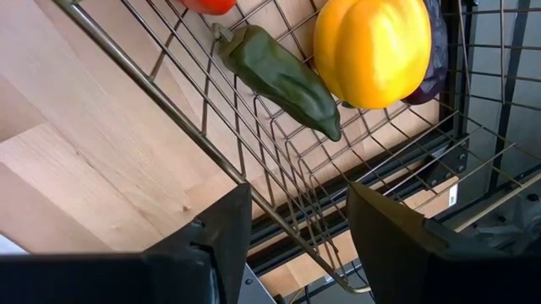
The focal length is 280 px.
**Does a push to the right in the image carry the green pepper located at (279, 76) toward or away from the yellow pepper located at (371, 51)?**
toward

**From the camera's view, does putting your hand on the left side of the yellow pepper located at (371, 51) and pushing move the yellow pepper located at (371, 51) toward the green pepper located at (279, 76)?**
no

